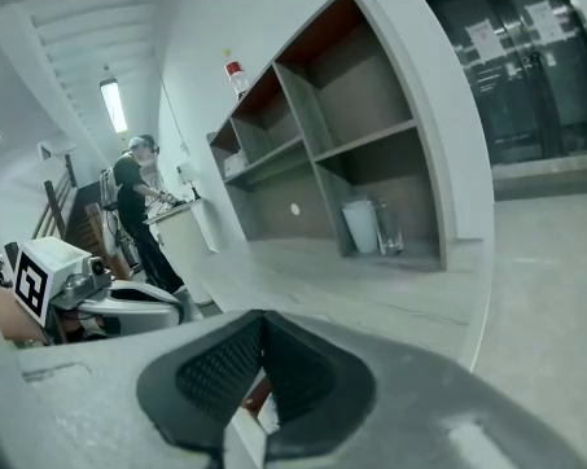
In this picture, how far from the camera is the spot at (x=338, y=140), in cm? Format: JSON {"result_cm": 50.9}
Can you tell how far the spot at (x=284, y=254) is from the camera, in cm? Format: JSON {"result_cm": 69.9}
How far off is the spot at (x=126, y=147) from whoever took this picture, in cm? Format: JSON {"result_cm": 286.9}
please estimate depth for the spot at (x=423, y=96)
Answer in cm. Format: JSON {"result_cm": 28.8}
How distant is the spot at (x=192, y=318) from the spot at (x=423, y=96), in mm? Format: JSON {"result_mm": 1564}
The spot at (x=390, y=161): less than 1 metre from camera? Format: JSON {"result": true}
